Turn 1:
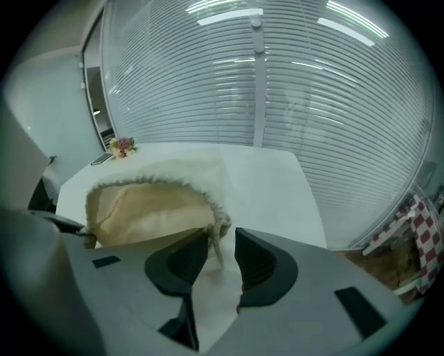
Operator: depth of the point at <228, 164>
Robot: 11.1in
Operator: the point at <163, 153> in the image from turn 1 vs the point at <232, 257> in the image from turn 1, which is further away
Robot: The point at <163, 153> in the image from turn 1
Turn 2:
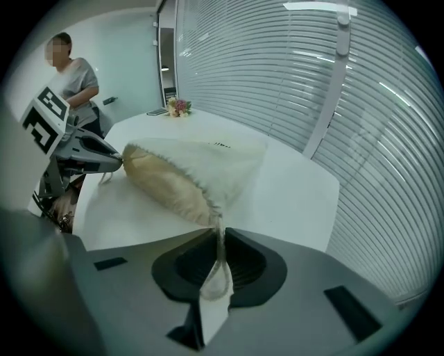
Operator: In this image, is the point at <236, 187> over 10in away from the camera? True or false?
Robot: False
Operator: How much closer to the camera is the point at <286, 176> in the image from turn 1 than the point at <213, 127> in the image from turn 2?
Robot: 6.7in
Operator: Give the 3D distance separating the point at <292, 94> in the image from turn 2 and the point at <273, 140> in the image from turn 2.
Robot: 6.9in
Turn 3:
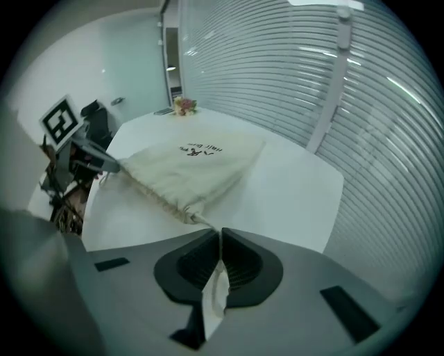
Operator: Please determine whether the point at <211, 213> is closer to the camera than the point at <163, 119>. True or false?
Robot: True
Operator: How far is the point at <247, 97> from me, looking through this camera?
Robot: 15.4in
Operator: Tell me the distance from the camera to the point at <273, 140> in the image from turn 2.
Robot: 13.3in
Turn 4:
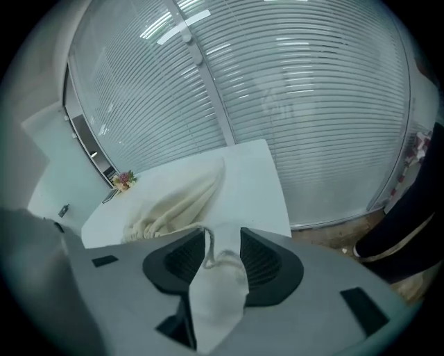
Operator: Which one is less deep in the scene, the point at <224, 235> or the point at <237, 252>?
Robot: The point at <237, 252>
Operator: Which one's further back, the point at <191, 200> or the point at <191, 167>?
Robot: The point at <191, 167>
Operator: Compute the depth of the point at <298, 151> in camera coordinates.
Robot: 14.5in
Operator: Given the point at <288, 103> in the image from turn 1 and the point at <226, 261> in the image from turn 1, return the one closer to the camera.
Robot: The point at <226, 261> in the image from turn 1
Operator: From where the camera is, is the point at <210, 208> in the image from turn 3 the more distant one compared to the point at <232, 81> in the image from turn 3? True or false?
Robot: False
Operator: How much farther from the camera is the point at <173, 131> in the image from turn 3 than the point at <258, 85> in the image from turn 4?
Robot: 3.9in
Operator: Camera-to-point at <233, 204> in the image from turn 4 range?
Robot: 7.1in
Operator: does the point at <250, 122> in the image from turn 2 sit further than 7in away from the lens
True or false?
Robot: True
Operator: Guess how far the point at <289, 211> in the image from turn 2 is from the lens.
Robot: 6.1in
